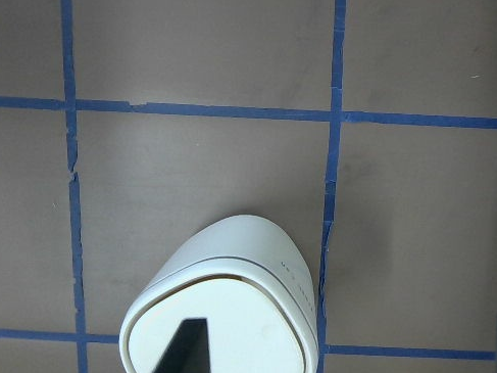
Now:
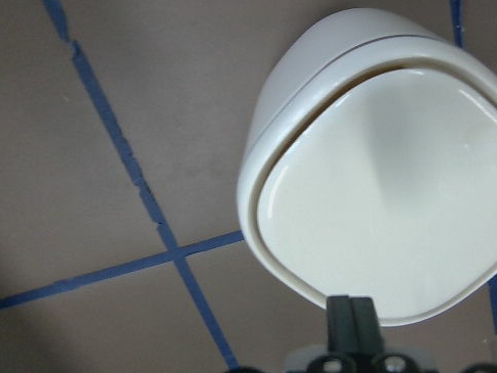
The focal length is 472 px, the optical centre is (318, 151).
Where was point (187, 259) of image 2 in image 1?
[87, 344]
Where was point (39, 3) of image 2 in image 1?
[64, 145]
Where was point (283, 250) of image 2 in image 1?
[136, 363]
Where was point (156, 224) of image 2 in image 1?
[76, 310]
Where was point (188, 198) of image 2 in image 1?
[106, 299]
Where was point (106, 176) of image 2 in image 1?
[56, 264]
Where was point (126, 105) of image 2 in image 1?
[91, 223]
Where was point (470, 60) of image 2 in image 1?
[275, 288]
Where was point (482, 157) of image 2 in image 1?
[269, 346]
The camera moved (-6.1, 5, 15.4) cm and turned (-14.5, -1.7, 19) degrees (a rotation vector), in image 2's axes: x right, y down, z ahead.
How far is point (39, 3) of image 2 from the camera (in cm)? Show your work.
Match in image 1: (64, 145)
Lens distortion: small
With the camera's turn undone = (64, 145) rotated by (14.5, 1.7, -19) degrees = (71, 108)
Disparity in y = 108 - 3 = 105 px
Pixels from centre = 108 - 151 = -43 px
Depth = (focal length * move down - pixels from centre * move ahead) / disparity = (472 * 5 - (-43) * 15.4) / 105 = (2360 - (-662.2)) / 105 = 3022.2 / 105 = 28.8 cm
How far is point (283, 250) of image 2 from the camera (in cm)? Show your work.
Match in image 1: (136, 363)
Lens distortion: small
With the camera's turn undone = (136, 363) rotated by (14.5, 1.7, -19) degrees = (219, 272)
Disparity in x = 219 - 283 = -64 px
Pixels from centre = 219 - 318 = -99 px
Depth = (focal length * move right - pixels from centre * move ahead) / disparity = (472 * (-6.1) - (-99) * 15.4) / (-64) = (-2879.2 - (-1524.6)) / (-64) = -1354.6 / (-64) = 21.2 cm
